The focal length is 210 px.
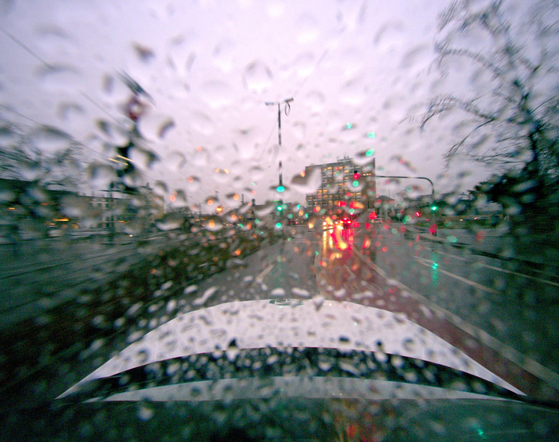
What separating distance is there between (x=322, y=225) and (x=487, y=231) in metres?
16.4

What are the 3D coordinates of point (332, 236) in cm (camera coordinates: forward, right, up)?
(2773, 655, -216)

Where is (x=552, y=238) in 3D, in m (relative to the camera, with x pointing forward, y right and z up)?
(10.73, 13.83, -0.93)

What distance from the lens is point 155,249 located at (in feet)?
57.4

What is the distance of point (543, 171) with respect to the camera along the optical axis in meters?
13.7

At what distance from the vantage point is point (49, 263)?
9.62 feet

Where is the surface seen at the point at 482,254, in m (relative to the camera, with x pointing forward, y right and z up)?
(9.71, 9.23, -1.58)

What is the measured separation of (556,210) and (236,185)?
77.4 feet

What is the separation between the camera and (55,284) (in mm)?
2947

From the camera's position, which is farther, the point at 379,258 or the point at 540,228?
the point at 540,228

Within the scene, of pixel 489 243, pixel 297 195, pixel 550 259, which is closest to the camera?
pixel 550 259

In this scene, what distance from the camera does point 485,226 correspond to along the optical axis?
2706 centimetres

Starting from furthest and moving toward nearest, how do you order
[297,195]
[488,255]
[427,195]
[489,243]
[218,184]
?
[427,195]
[297,195]
[218,184]
[489,243]
[488,255]

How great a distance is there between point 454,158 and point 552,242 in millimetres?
6310

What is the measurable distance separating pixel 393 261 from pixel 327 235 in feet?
65.9

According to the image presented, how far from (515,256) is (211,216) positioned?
20.4 m

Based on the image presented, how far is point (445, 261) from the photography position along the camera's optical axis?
7.84 metres

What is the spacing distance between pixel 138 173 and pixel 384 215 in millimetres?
58198

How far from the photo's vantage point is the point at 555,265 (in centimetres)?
670

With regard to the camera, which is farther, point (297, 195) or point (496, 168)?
point (297, 195)

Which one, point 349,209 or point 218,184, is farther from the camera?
point 349,209

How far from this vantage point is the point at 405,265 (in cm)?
715

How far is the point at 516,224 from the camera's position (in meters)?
15.0
